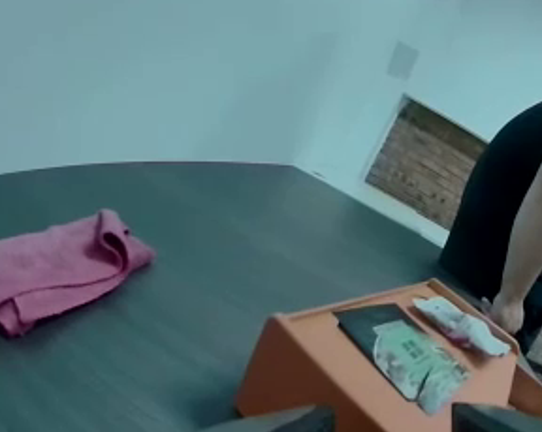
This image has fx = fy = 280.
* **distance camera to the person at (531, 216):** 36.3 cm.
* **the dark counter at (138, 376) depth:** 17.1 cm.
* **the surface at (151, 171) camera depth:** 51.6 cm.
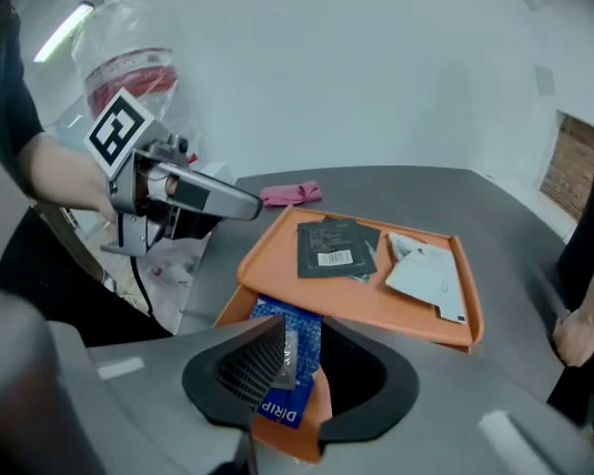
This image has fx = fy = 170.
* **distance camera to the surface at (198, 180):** 12.9 cm.
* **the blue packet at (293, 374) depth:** 13.2 cm.
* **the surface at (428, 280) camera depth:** 12.2 cm.
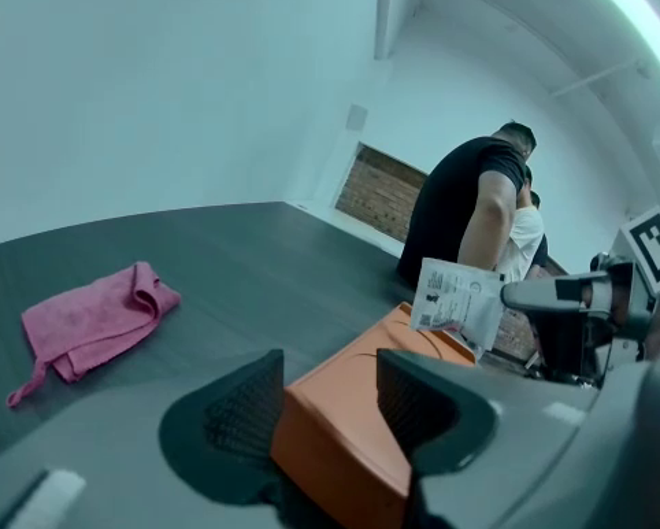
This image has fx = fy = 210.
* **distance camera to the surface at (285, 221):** 72.9 cm.
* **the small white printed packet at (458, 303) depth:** 21.0 cm.
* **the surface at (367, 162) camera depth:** 172.3 cm.
